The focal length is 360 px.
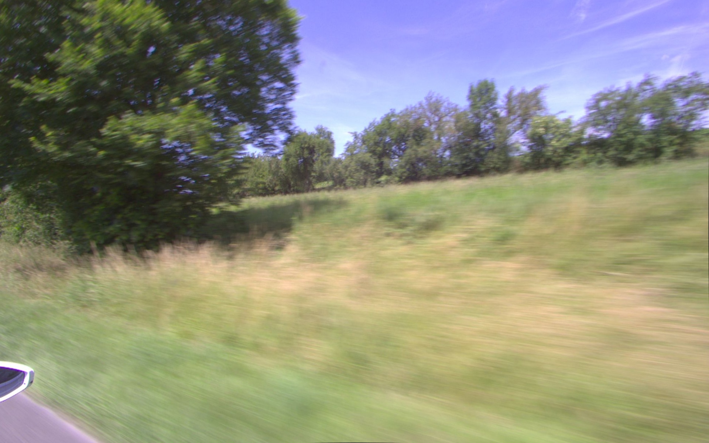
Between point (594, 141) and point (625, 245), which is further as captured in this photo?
point (594, 141)

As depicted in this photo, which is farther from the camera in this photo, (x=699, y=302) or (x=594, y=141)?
(x=594, y=141)

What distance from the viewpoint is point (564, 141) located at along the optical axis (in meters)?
22.7

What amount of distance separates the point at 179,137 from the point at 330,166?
31435mm

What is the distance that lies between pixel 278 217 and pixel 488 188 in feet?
22.9

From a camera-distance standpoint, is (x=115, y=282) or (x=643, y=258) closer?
(x=643, y=258)

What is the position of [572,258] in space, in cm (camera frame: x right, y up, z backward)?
(362, -48, -603)

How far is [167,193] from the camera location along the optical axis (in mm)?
10610

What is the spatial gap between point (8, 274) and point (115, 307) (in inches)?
281

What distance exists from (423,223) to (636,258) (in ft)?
14.3

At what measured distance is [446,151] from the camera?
3126cm

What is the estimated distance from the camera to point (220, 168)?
28.4ft

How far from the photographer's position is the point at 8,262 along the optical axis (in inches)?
488

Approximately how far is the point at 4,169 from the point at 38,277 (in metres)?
2.91

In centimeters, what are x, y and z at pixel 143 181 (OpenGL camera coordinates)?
(-594, 126, -1018)

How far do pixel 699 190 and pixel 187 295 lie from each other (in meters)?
9.42

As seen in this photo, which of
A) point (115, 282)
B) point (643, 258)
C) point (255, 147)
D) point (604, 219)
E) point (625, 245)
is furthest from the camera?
point (255, 147)

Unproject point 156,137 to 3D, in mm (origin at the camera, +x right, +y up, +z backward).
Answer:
(-4324, 1891, -7887)

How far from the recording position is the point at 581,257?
610 cm

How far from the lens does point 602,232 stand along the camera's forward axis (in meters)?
6.62

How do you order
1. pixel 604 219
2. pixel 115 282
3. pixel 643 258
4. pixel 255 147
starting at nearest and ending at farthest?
pixel 643 258 → pixel 604 219 → pixel 115 282 → pixel 255 147

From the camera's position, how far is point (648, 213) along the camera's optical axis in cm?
691

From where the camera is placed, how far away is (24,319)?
541 centimetres
